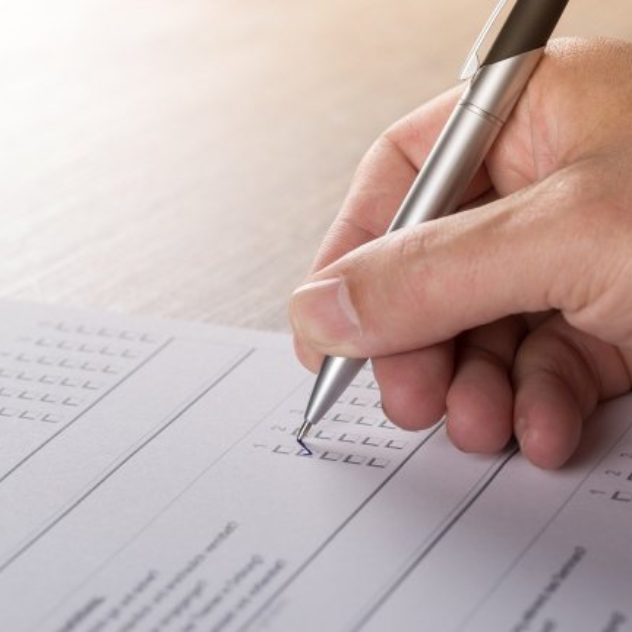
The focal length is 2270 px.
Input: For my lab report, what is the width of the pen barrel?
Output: 1.2 centimetres
